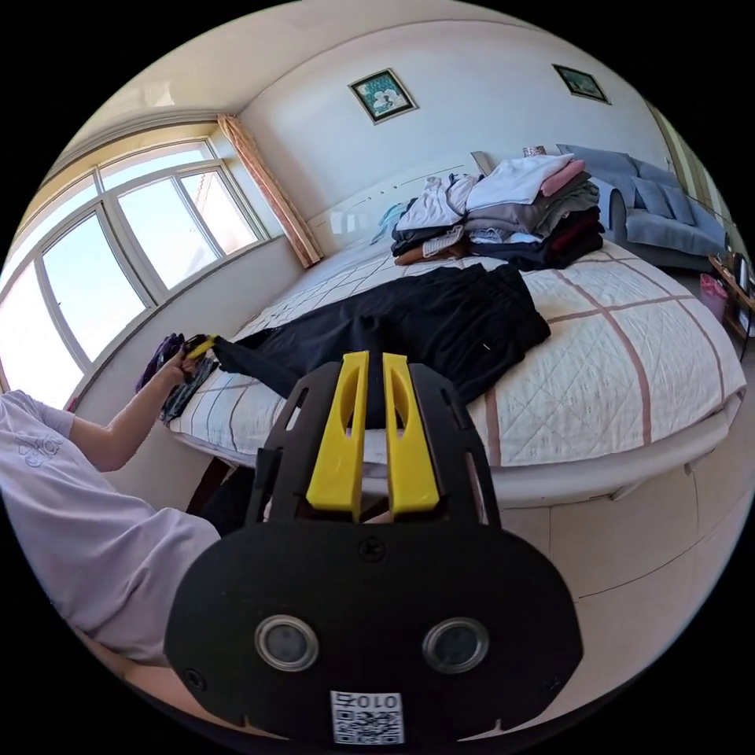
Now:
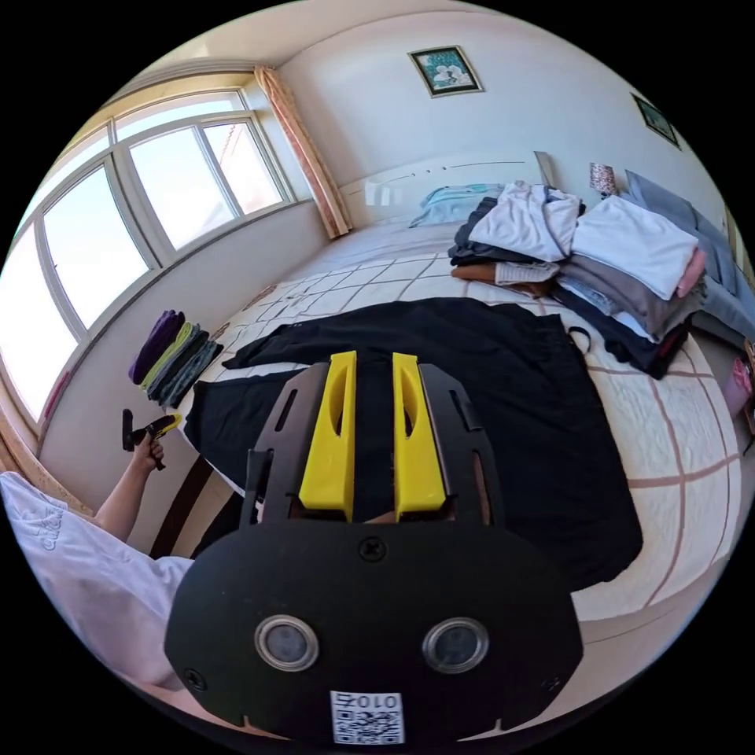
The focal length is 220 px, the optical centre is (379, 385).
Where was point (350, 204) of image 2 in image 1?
[318, 235]
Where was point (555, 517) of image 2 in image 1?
[460, 351]
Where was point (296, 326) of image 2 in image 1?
[278, 329]
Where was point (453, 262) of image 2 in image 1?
[395, 254]
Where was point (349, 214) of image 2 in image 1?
[318, 244]
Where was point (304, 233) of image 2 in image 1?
[280, 266]
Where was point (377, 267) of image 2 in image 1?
[341, 277]
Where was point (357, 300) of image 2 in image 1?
[324, 300]
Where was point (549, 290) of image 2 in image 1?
[466, 249]
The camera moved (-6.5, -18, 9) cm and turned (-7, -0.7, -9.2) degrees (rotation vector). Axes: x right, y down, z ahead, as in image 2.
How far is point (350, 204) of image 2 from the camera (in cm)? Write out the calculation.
In image 1: (318, 235)
Lens distortion: too large to triangulate
Depth by eye ≈ 164.6 cm
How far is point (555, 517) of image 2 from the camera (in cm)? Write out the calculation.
In image 1: (460, 351)
Lens distortion: too large to triangulate
Depth by eye ≈ 14.8 cm
